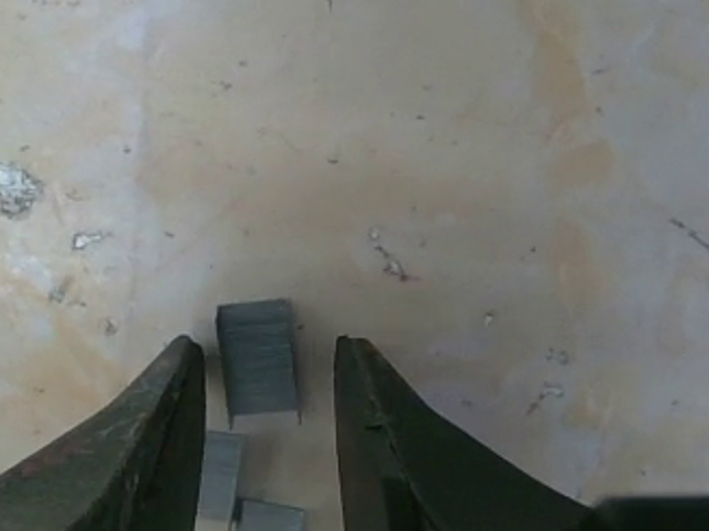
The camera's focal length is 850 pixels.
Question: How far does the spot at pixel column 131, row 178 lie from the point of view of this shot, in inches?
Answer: 5.5 inches

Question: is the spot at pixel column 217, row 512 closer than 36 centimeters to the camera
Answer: Yes

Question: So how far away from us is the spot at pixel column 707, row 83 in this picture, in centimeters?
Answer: 14.2 centimeters

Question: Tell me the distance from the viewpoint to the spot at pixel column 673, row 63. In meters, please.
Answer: 0.141 meters

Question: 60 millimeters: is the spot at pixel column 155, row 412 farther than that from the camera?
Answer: Yes

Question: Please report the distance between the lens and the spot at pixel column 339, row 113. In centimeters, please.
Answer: 13.9 centimeters

